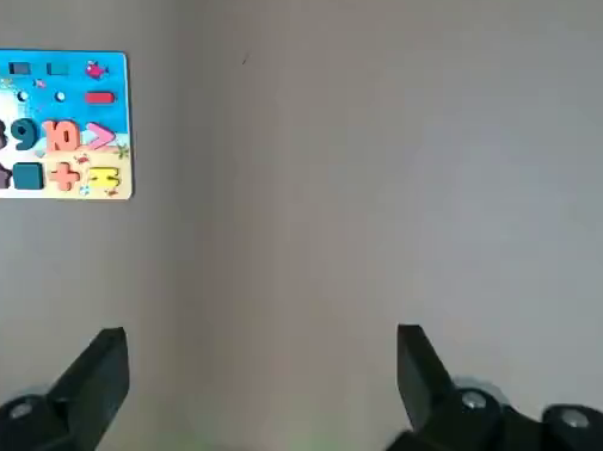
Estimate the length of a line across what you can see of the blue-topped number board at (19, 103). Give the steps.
True size ≈ 17.8 cm
Endpoints: (18, 197), (21, 50)
Apparent size = √((21 - 18)² + (197 - 50)²) = 147 px
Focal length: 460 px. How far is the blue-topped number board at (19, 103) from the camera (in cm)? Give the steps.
Depth = focal length · true size / apparent size = 460 · 17.8 / 147 = 55.7 cm
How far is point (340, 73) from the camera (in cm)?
54.8
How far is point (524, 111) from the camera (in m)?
0.55
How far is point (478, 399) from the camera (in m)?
0.10
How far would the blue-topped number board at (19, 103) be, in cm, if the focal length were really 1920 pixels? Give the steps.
Depth = focal length · true size / apparent size = 1920 · 17.8 / 147 = 232.5 cm
